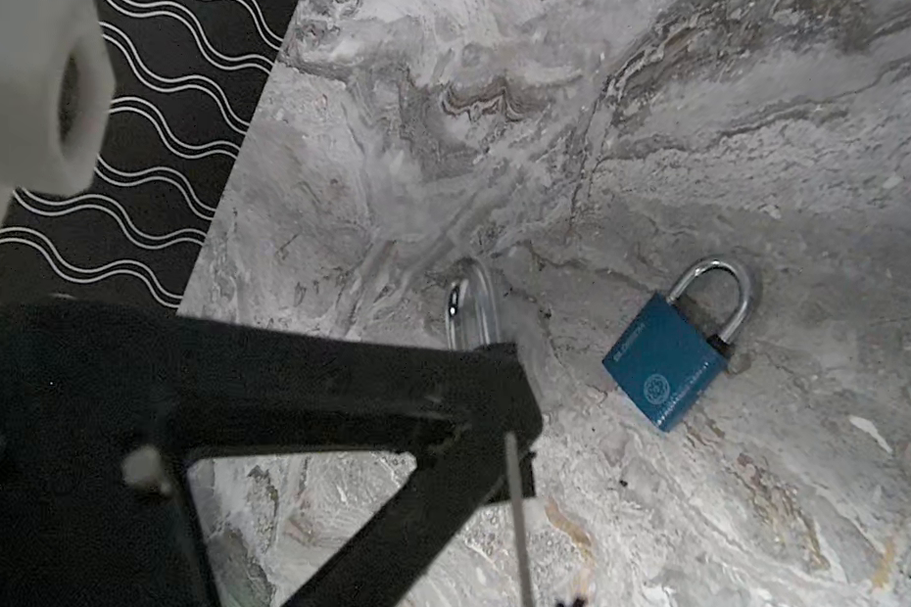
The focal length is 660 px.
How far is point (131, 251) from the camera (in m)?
0.571
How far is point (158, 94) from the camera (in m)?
0.561
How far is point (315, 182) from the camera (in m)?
0.460
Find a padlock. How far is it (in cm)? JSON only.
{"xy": [661, 361], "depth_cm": 24.2}
